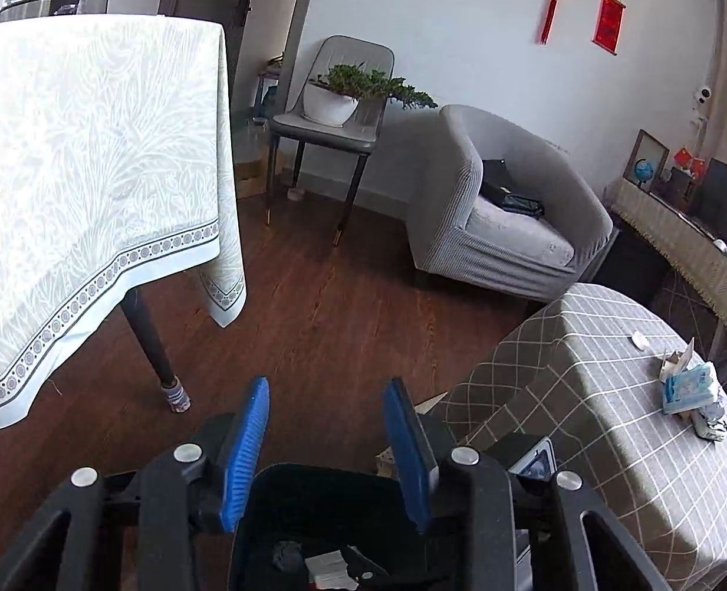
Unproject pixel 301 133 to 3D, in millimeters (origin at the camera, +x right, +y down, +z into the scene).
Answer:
(-217, -589, 1212)

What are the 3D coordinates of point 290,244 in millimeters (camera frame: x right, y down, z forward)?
(-278, -196, 1358)

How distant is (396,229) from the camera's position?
5.629ft

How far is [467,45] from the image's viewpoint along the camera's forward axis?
4.320 ft

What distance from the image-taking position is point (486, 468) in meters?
0.072

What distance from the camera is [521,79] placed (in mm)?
1365

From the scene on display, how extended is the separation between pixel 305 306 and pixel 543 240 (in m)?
0.855

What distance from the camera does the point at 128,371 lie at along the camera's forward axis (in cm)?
71.3

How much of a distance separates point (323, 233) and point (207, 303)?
100.2cm

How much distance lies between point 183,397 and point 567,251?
131.3 cm

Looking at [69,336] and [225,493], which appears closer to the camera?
[225,493]

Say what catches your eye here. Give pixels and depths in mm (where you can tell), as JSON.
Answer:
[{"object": "wad", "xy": [286, 555], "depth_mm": 495}, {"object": "bin", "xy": [322, 493], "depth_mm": 450}, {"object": "grey armchair", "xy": [506, 216], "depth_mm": 1199}, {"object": "paper", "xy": [329, 570]}, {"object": "pale tablecloth", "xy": [35, 197], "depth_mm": 167}, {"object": "tissue pack", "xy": [692, 387]}]

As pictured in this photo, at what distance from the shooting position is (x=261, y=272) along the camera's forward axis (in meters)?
1.171

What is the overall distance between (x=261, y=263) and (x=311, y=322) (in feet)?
1.031

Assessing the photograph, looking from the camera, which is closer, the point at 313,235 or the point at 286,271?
the point at 286,271

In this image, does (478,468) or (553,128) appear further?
(553,128)

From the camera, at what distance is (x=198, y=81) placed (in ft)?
0.977

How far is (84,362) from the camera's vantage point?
679 mm
